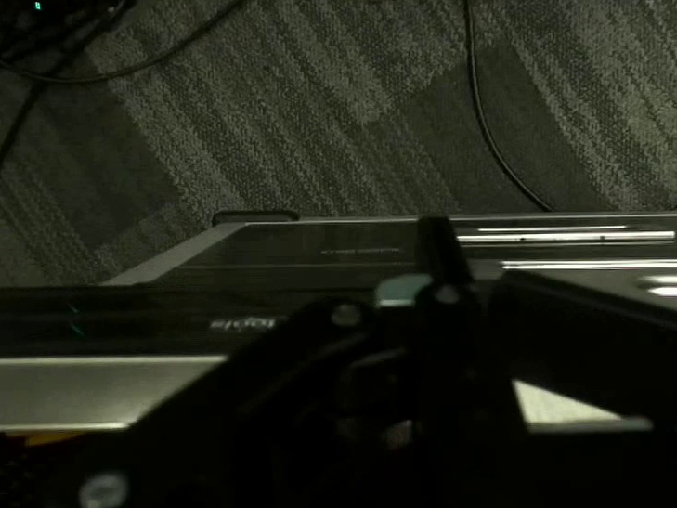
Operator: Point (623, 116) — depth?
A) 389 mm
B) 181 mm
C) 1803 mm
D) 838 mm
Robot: D
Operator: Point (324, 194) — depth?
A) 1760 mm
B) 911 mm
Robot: B
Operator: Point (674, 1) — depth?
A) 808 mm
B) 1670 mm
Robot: A
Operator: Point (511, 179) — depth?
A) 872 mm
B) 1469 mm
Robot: A
